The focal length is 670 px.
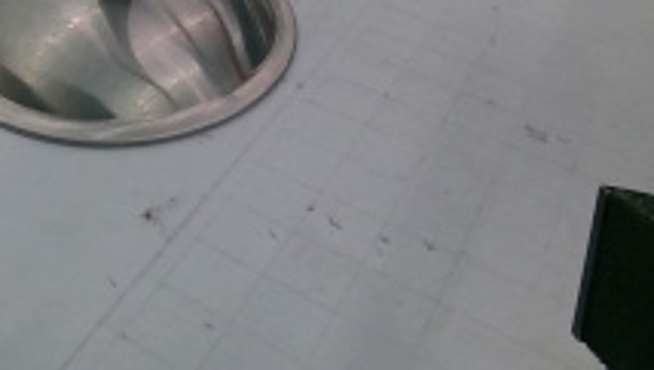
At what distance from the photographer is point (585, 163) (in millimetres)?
264

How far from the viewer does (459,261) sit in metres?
0.220

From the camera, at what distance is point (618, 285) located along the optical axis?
0.315ft

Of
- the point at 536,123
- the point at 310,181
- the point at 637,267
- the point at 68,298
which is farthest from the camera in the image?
the point at 536,123

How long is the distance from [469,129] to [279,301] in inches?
4.38

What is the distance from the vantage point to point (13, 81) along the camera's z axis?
0.774 ft

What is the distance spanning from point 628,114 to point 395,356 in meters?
0.159

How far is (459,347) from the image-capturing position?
198 mm

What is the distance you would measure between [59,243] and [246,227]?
0.194ft

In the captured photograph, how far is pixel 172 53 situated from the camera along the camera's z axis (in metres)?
0.261

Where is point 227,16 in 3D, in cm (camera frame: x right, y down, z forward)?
(-4.4, -7.3, 28.5)

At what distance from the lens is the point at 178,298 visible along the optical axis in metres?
0.191

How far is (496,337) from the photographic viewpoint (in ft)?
0.664

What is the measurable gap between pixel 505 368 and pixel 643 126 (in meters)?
0.138

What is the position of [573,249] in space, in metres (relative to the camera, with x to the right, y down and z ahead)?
(0.078, 0.021, 0.233)

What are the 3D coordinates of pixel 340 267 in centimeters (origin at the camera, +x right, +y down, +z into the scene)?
(0.3, 2.6, 21.0)

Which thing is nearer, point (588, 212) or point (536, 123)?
point (588, 212)

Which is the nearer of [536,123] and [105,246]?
[105,246]

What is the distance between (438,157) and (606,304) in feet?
0.514

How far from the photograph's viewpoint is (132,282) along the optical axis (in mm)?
191

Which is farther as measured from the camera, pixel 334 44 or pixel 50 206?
pixel 334 44

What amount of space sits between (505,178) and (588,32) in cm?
12.0

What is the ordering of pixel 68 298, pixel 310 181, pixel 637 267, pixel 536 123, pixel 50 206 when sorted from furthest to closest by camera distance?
pixel 536 123
pixel 310 181
pixel 50 206
pixel 68 298
pixel 637 267
